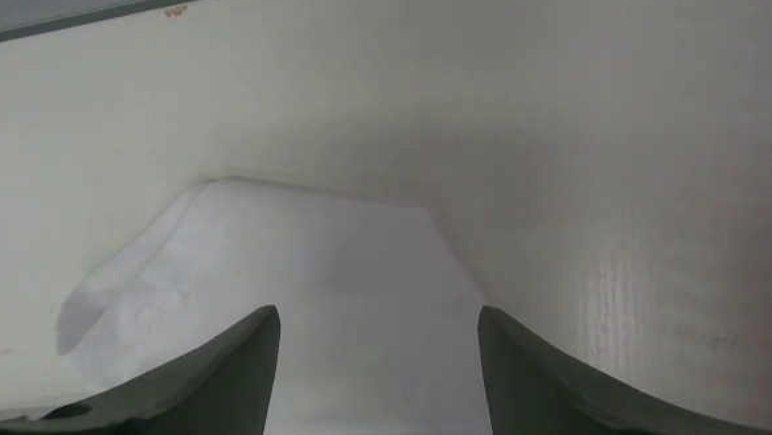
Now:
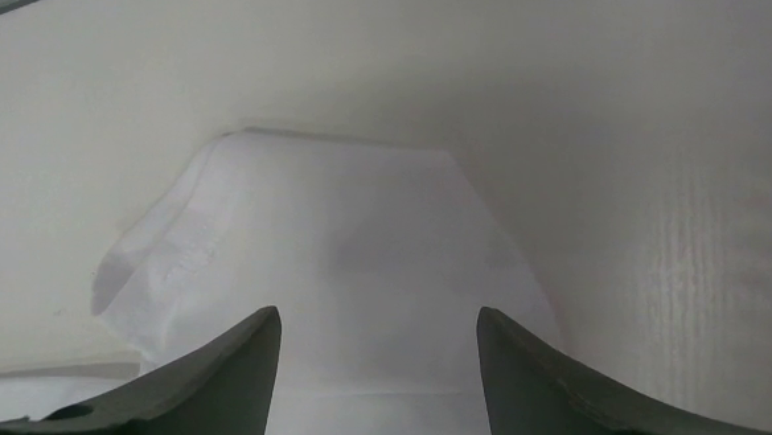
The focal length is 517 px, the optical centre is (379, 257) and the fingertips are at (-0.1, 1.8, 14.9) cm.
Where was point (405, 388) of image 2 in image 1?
[374, 428]
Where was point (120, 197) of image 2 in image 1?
[92, 236]
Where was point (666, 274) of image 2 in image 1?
[612, 324]
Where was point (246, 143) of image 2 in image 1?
[229, 189]
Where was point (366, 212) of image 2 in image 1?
[344, 260]
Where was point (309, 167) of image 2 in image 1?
[291, 215]
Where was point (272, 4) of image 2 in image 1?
[261, 63]
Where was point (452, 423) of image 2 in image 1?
out of view
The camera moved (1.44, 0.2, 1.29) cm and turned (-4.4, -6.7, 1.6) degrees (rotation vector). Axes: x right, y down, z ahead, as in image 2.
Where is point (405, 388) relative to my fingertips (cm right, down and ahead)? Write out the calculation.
In image 1: (374, 428)
Lens distortion: small
With the camera's turn undone = (374, 428) rotated by (4.4, 6.7, -1.6) degrees = (438, 385)
Shift in x = 438 − 405 = 33 px
Pixels from centre = 438 − 379 = 59 px
Depth = (focal length × move right − pixels from centre × move ahead) / shift = (517 × 1.44 − 59 × 1.29) / 33 = (744.48 − 76.11) / 33 = 668.37 / 33 = 20.3 cm
Right of the camera = (x − centre x) × depth / focal length = (405 − 379) × 20.3 / 517 = 1.0 cm
Down from the camera = (y − centre y) × depth / focal length = (388 − 257) × 20.3 / 517 = 5.1 cm
From the fingertips = (right, down, depth) − fingertips = (1.0, 5.1, 20.3) − (-0.1, 1.8, 14.9) = (1.1, 3.3, 5.4) cm
Between the fingers? no
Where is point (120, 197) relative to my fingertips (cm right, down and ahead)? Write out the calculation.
In image 1: (92, 236)
Lens distortion: small
With the camera's turn undone = (92, 236) rotated by (4.4, 6.7, -1.6) degrees = (164, 205)
Shift in x = 164 − 120 = 44 px
Pixels from centre = 164 − 379 = -215 px
Depth = (focal length × move right − pixels from centre × move ahead) / shift = (517 × 1.44 − (-215) × 1.29) / 44 = (744.48 − (-277.35)) / 44 = 1021.83 / 44 = 23.2 cm
Right of the camera = (x − centre x) × depth / focal length = (120 − 379) × 23.2 / 517 = -11.6 cm
Down from the camera = (y − centre y) × depth / focal length = (197 − 257) × 23.2 / 517 = -2.7 cm
From the fingertips = (right, down, depth) − fingertips = (-11.6, -2.7, 23.2) − (-0.1, 1.8, 14.9) = (-11.5, -4.5, 8.3) cm
Between the fingers? no
